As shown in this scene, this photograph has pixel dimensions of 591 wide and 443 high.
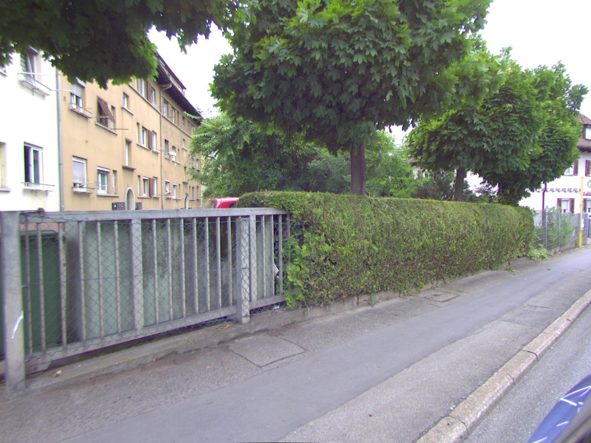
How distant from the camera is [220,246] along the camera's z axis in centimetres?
382

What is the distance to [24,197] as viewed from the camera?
1023cm

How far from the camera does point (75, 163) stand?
13.6m

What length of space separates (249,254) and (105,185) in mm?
15226

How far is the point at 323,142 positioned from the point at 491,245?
5.52 meters

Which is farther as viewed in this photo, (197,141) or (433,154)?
(197,141)

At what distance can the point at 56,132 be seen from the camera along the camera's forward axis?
1213 cm

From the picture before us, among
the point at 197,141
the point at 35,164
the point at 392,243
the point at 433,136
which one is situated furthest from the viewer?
the point at 197,141

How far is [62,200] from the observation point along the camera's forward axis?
12254 millimetres

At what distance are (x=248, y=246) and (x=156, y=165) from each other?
74.8 ft

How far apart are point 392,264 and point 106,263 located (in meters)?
4.18

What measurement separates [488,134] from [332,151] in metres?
3.99

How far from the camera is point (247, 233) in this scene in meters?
3.87

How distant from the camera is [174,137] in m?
29.4

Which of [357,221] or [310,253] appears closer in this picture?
[310,253]

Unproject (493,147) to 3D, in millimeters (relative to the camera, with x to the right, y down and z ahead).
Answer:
(4183, -1512, 7972)

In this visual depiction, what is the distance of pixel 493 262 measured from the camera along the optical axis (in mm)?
9423

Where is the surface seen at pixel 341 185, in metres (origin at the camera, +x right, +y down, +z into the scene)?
(1.68, -1.28, 13.66)

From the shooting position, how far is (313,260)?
452 cm

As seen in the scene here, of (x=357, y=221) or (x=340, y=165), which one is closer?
(x=357, y=221)

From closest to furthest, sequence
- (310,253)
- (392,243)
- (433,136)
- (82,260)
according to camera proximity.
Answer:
1. (82,260)
2. (310,253)
3. (392,243)
4. (433,136)

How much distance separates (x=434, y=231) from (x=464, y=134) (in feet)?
8.28

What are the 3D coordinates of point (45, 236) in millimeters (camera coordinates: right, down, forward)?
(-2018, 114, 2865)
